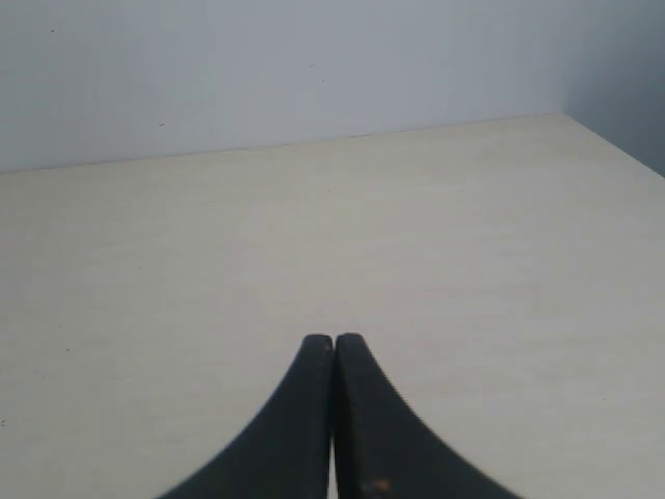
less depth (the spot at (165, 54) vs the spot at (589, 462))	The spot at (589, 462).
camera-to-spot at (489, 349) distance	13.7 inches.
farther item, the spot at (662, 24) vs the spot at (104, 368)	The spot at (662, 24).
